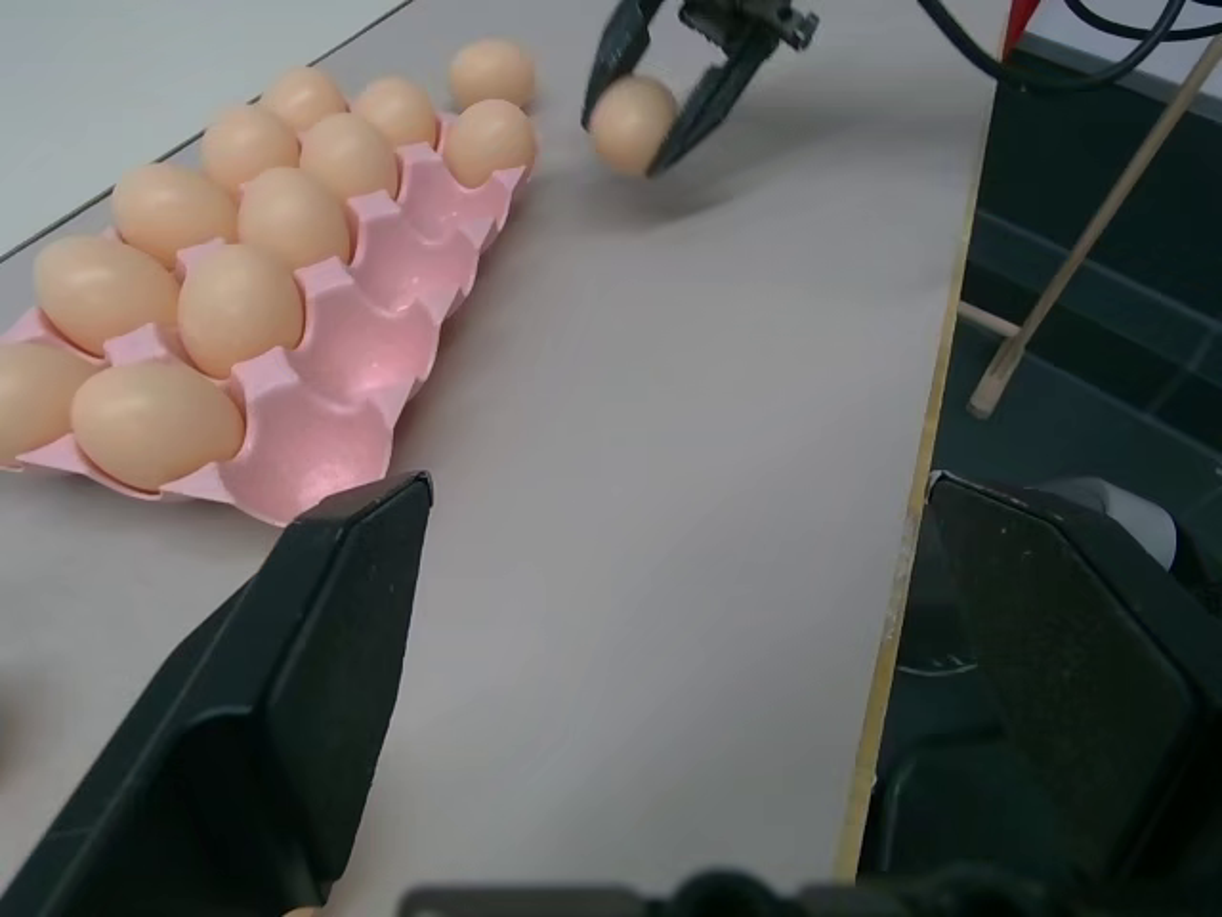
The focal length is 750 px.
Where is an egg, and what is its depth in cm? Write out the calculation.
Location: (149, 421)
Opposite edges: (133, 366), (180, 477)
Size in pixels = sqrt((180 - 133)**2 + (477 - 366)**2) = 121 px
True size ~ 3.6 cm
Depth = focal length * true size / size in pixels = 750 * 3.6 / 121 = 22.3 cm
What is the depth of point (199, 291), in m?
0.236
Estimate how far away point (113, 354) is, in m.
0.234
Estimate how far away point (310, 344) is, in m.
0.250
